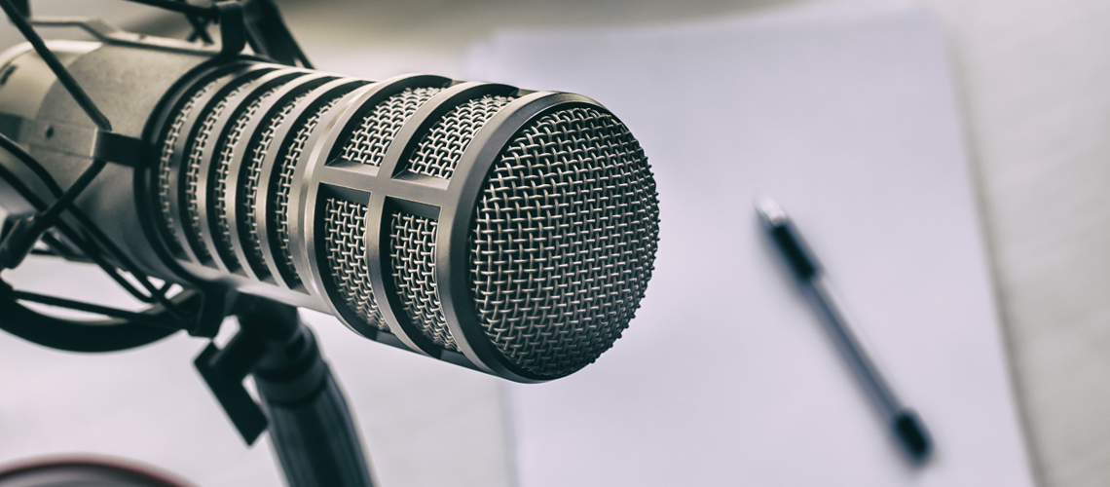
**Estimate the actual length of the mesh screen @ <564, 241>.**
The longest measurement of the mesh screen @ <564, 241> is around 4.4 centimeters.

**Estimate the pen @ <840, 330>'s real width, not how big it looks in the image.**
To grasp the pen @ <840, 330>, the gripper must open about 0.9 centimeters.

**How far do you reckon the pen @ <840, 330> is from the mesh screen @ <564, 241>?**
A string stretched from the pen @ <840, 330> to the mesh screen @ <564, 241> would measure 29.8 centimeters.

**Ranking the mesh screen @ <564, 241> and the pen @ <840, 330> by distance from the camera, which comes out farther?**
Of the mesh screen @ <564, 241> and the pen @ <840, 330>, the one with the larger depth is the pen.

